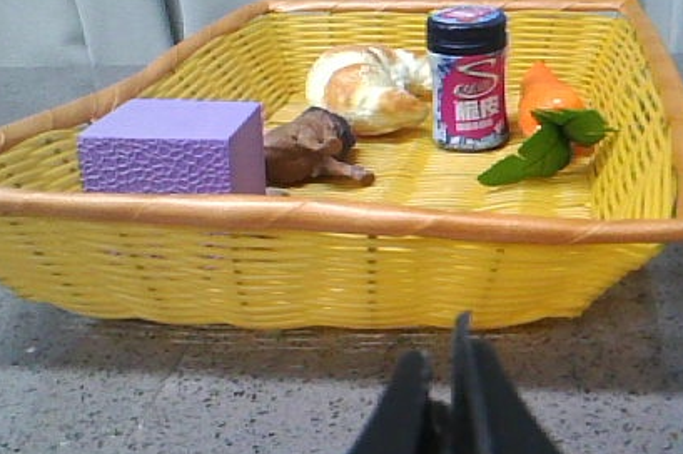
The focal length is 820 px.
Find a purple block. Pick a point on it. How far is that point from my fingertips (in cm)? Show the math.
Where the fingertips would meet: at (453, 411), depth ≈ 11.7 cm
Purple block: at (172, 144), depth ≈ 32.3 cm
Ahead = object depth − fingertip depth = 32.3 − 11.7 = 20.6 cm
Right of the fingertips ≈ -10.5 cm
Down from the fingertips ≈ -4.8 cm
Distance = √(ahead² + right² + down²) = √(20.6² + (-10.5)² + (-4.8)²) = 23.6 cm
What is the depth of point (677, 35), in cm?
74.6
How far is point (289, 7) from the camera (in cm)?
60.7
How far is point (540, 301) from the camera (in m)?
0.284
